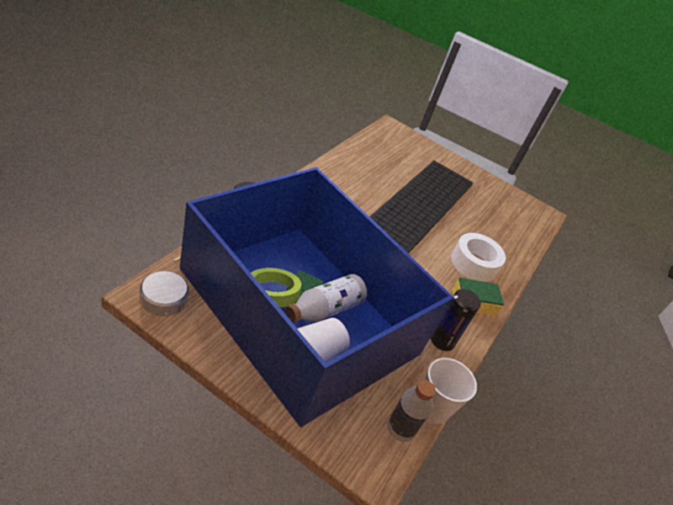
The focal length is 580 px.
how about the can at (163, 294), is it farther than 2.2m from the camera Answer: No.
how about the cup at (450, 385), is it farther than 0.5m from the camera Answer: Yes.
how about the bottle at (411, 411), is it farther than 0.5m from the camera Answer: Yes.
